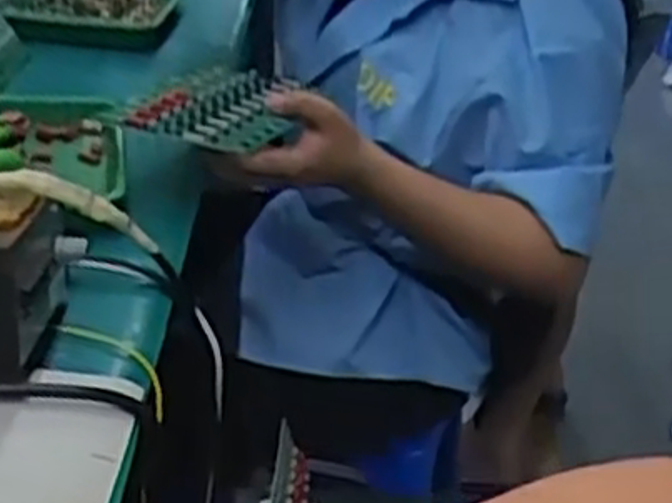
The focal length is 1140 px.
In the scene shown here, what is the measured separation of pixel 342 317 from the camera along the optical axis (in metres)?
1.008

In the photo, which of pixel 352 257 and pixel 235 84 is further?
pixel 352 257

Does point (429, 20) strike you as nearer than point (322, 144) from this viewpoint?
No

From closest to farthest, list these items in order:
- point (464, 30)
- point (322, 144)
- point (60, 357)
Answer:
point (60, 357)
point (322, 144)
point (464, 30)

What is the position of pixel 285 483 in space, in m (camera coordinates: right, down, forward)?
(-0.033, 0.154, 0.747)

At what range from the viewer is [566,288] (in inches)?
37.29

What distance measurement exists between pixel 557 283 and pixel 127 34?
0.461 metres

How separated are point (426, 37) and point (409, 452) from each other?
42.6cm

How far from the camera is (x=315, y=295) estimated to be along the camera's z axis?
102.0cm

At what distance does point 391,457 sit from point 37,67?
19.43 inches

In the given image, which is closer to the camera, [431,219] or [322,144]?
[322,144]

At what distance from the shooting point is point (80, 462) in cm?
51.0

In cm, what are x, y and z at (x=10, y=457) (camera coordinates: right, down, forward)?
(-14.8, 9.4, 51.7)

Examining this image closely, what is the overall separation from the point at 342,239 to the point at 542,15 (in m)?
0.271

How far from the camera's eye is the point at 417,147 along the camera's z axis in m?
0.939

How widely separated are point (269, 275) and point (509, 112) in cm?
27.1

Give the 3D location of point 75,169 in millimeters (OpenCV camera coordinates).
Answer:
(-183, -57, 824)

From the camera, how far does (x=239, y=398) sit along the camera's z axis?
40.66 inches

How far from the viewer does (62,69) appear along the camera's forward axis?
1.046 meters

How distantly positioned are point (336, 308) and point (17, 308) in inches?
19.72

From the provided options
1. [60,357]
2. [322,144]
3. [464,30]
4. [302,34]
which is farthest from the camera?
[302,34]

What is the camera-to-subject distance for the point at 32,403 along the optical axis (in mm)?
530

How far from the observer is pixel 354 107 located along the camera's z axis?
95.5cm
